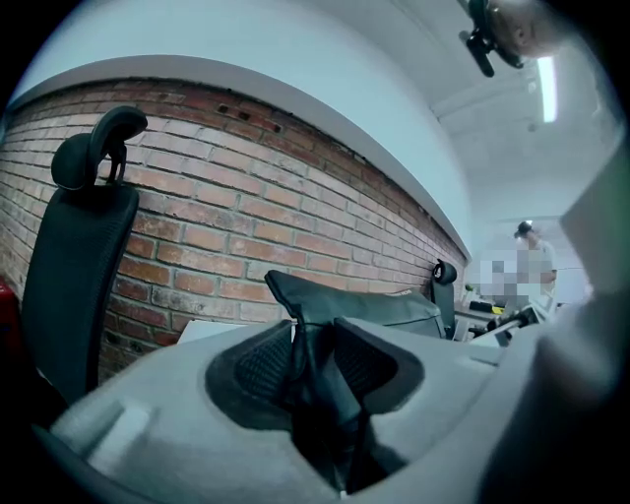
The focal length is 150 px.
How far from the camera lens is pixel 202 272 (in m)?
0.33

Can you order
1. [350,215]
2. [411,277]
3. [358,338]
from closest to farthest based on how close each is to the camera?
[358,338] → [350,215] → [411,277]

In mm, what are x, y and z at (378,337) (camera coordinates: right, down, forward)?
(33, 45, 67)

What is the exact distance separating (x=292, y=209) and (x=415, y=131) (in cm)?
77.1

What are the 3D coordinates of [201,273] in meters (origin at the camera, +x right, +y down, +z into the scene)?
(-0.288, 0.059, 0.324)

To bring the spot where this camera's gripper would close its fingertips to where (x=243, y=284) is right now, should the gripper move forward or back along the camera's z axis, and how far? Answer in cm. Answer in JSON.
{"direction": "forward", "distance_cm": 26.6}

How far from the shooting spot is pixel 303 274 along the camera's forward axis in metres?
0.46

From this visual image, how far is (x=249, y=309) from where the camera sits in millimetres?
381

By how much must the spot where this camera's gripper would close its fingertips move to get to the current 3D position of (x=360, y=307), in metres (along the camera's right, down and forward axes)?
(0.034, -0.001, 0.018)

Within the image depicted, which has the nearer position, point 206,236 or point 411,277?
point 206,236

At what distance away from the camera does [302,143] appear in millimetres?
456

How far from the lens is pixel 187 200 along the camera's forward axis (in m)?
0.30

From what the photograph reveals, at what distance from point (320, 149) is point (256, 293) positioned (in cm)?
53.9

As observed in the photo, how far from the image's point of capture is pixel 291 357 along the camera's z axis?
94mm

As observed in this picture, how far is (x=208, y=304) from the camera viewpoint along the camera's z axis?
329 millimetres

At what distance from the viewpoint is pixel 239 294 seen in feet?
1.21

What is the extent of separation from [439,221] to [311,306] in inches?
49.53

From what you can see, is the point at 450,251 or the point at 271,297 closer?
the point at 271,297

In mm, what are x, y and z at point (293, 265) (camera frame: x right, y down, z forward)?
(-62, 47, 446)

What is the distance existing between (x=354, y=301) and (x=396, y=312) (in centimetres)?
5.8

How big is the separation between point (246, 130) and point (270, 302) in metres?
0.53

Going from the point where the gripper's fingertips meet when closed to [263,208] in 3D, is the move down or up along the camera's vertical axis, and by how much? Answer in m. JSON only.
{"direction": "up", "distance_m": 0.172}

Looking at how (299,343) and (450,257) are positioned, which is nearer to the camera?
(299,343)

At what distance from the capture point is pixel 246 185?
0.38 metres

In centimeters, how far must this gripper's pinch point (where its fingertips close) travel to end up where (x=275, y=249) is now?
33.6

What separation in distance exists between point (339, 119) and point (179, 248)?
23.52 inches

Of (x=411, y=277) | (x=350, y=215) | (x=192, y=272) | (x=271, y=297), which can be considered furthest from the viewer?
(x=411, y=277)
